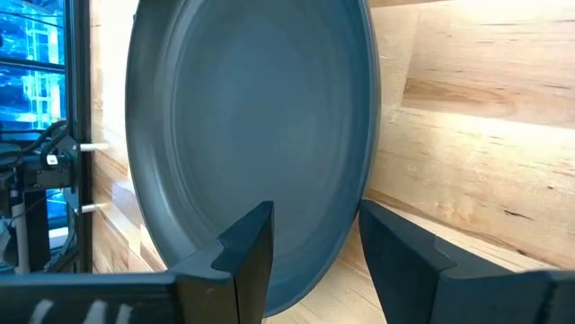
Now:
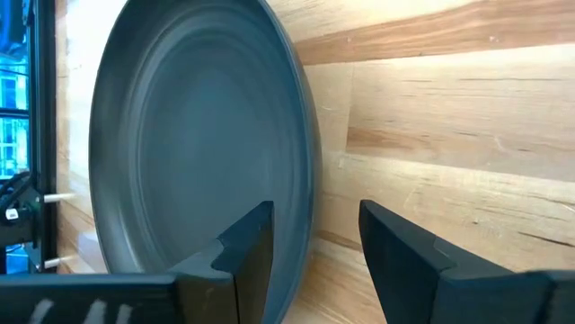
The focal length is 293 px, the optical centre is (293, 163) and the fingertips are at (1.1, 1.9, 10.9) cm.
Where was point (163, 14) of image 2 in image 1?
out of view
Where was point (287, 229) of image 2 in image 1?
[328, 194]
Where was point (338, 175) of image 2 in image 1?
[389, 130]
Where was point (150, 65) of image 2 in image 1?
[188, 9]
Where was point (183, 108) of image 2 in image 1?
[222, 57]
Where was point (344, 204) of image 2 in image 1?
[395, 162]
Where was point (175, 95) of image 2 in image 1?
[213, 43]
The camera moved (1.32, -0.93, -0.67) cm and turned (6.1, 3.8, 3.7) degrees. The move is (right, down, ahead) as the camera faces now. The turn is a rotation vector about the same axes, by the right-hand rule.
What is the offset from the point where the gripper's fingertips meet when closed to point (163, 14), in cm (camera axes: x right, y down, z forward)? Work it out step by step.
Match in image 1: out of view, so can't triangulate
Depth by eye ≈ 21.6 cm
Right of the camera ≈ -9.7 cm
Down from the camera ≈ -11.1 cm
From the fingertips = (right, down, depth) − fingertips = (-9.7, -11.1, 21.6) − (1.1, 1.9, 10.9) = (-10.8, -13.0, 10.7) cm
Between the fingers? no
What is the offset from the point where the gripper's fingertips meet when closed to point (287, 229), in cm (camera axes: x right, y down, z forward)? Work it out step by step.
Match in image 1: (328, 194)
Lens distortion: small
Without the rotation = (328, 194) rotated by (-6.1, -3.8, -3.7) degrees = (312, 224)
Parallax in x = 312 − 287 = 25 px
Pixels from centre = 312 − 293 = 19 px
Depth = (focal length × move right − pixels from centre × move ahead) ÷ parallax = (293 × 1.32 − 19 × (-0.67)) ÷ 25 = (386.76 − (-12.73)) ÷ 25 = 399.49 ÷ 25 = 16.0 cm
Right of the camera = (x − centre x) × depth ÷ focal length = (287 − 293) × 16.0 ÷ 293 = -0.3 cm
Down from the camera = (y − centre y) × depth ÷ focal length = (229 − 163) × 16.0 ÷ 293 = 3.6 cm
From the fingertips = (right, down, depth) − fingertips = (-0.3, 3.6, 16.0) − (1.1, 1.9, 10.9) = (-1.4, 1.7, 5.1) cm
Between the fingers? no
